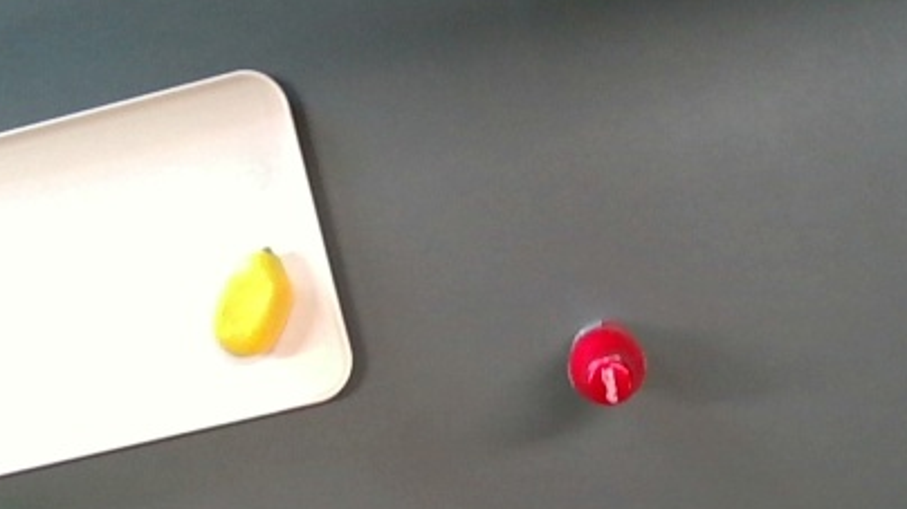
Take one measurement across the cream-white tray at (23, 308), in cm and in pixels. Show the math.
True size: about 26.8 cm
Edges: (56, 120), (141, 446)
Apparent size = sqrt((141 - 56)^2 + (446 - 120)^2) = 337 px
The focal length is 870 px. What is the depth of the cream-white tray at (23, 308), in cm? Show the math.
Depth = focal length * true size / apparent size = 870 * 26.8 / 337 = 69.2 cm
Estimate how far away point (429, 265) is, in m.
0.68
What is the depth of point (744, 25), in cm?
65.9
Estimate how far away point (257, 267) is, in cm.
65.4
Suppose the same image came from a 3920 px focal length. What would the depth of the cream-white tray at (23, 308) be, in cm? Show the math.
Depth = focal length * true size / apparent size = 3920 * 26.8 / 337 = 311.7 cm
